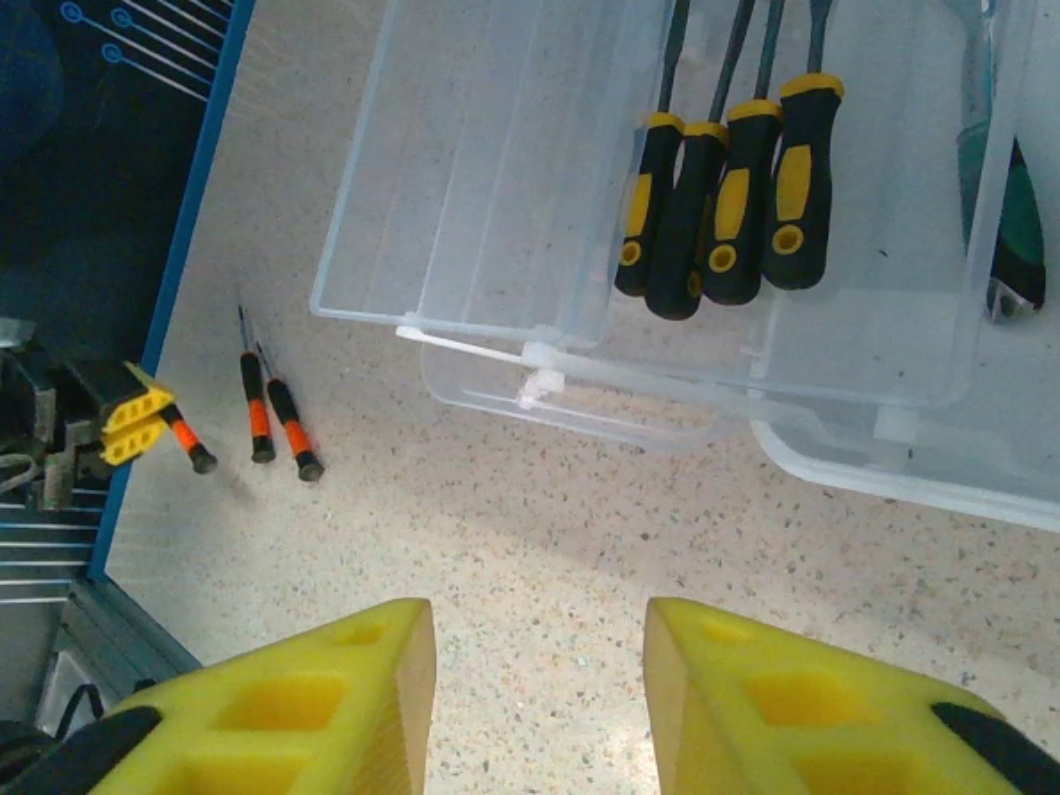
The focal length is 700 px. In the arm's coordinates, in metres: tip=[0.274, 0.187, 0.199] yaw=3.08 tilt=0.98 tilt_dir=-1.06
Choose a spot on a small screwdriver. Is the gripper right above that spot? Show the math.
Small screwdriver: pixel (733, 250)
Spot straight below the gripper: (895, 609)
Error right in the picture ≈ -0.005 m
Error up in the picture ≈ 0.097 m
Picture right, in the arm's axes = (cos(yaw), sin(yaw)) = (cos(3.08), sin(3.08)) = (-0.998, 0.062)
Picture up, in the arm's axes = (-sin(yaw), cos(yaw)) = (-0.062, -0.998)
Move = error right × picture right + error up × picture up = -0.005 × (-0.998, 0.062) + 0.097 × (-0.062, -0.998) = (-0.001, -0.097) m
Goal = tip + move = (0.274, 0.187) + (-0.001, -0.097) = (0.273, 0.090) m
Distance to move = √((-0.001)² + (-0.097)²) = 0.097 m
Lined up (within 0.02 m)? 0.097 ≥ 0.02, so no
